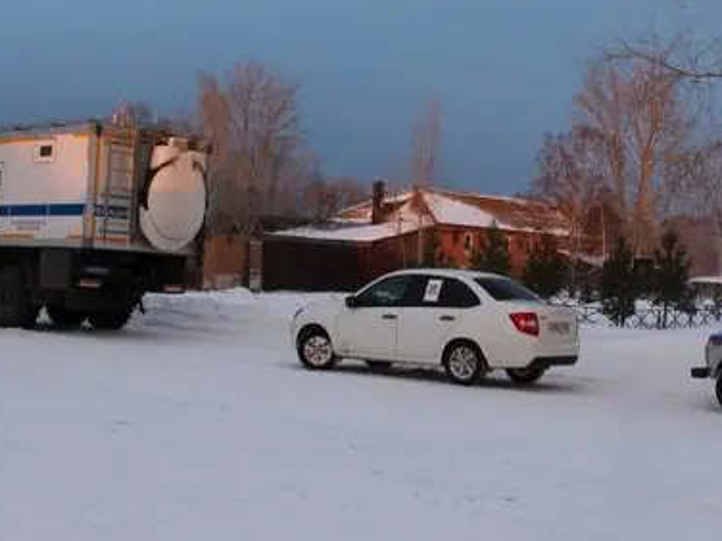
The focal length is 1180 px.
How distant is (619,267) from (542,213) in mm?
29574

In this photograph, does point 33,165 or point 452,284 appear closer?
point 452,284

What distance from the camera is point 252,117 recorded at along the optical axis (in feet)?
210

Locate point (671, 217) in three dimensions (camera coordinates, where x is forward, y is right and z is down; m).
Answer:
(47.92, 12.73, -2.16)

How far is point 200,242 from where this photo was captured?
23513mm

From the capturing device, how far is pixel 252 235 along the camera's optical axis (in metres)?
57.2

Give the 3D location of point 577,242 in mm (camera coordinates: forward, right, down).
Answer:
(53057, 9768, -1254)

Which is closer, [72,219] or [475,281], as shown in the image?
[475,281]

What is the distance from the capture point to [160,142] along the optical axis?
74.1 ft

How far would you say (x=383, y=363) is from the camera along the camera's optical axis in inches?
677

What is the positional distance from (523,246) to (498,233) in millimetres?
15730

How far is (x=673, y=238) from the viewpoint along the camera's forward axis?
32431 millimetres

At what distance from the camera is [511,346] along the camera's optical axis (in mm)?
15484

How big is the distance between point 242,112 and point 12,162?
134 feet

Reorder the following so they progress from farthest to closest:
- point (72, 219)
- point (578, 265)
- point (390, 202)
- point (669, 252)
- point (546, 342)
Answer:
point (390, 202) > point (578, 265) > point (669, 252) > point (72, 219) > point (546, 342)

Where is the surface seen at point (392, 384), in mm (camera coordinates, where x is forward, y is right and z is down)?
(15717, 424, 1510)

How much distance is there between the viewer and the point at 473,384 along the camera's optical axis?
15.9 meters

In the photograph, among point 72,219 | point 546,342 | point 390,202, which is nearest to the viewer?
point 546,342

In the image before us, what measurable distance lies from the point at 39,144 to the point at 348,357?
8.94 metres

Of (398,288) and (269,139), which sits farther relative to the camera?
(269,139)

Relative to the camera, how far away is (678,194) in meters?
21.4

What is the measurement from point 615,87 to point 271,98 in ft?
73.3

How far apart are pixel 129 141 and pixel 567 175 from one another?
3459 cm
